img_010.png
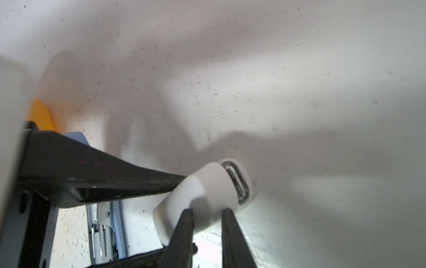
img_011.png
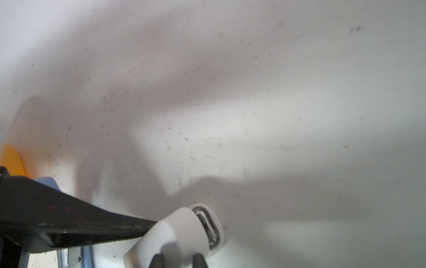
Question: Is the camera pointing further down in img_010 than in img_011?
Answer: yes

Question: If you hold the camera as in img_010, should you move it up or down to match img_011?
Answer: up

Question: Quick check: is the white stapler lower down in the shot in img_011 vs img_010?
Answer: yes

